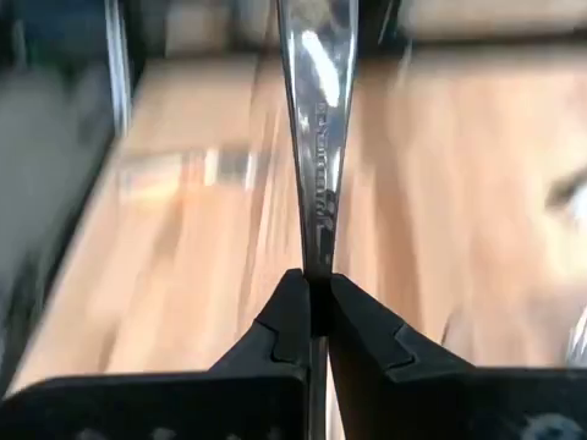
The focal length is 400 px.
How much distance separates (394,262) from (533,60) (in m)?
0.413

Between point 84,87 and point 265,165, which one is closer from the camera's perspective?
point 265,165

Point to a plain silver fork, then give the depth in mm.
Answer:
(316, 110), 91 mm

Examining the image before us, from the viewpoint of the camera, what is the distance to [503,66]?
1.944 feet

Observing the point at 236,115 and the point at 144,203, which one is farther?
the point at 236,115

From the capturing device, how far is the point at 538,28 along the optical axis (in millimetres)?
614

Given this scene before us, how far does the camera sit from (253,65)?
25.72 inches

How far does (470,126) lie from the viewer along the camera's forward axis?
1.743 ft

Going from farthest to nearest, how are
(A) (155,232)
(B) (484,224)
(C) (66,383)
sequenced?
(A) (155,232) > (B) (484,224) > (C) (66,383)

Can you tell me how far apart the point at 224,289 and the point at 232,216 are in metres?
0.095

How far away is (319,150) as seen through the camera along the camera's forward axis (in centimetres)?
9.2

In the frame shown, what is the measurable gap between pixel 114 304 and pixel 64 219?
159 mm

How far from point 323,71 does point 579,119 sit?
1.876 ft

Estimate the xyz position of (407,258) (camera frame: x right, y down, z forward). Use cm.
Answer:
(12.4, 4.2, 43.1)

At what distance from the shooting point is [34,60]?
71.3 cm

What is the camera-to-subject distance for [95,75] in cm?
67.7

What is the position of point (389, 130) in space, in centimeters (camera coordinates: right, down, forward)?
(13.1, -12.3, 54.2)

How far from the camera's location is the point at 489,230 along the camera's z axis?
44.0 centimetres
